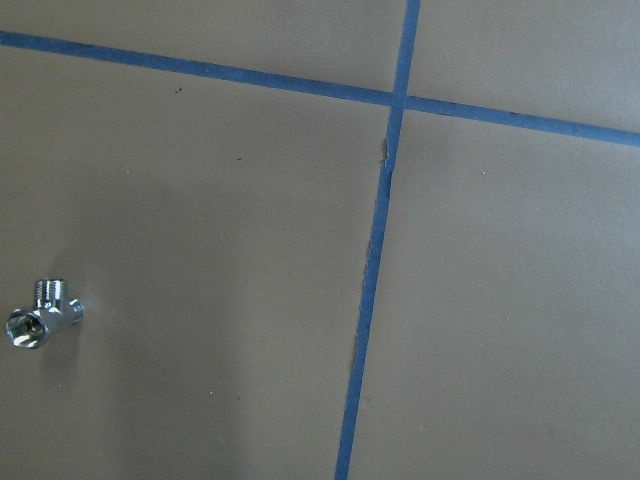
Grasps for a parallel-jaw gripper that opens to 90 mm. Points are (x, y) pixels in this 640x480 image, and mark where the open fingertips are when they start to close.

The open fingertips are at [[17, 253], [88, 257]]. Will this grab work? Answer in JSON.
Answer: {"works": false, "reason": "misses"}

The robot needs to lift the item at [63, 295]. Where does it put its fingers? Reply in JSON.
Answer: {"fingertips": [[14, 308], [85, 309]]}

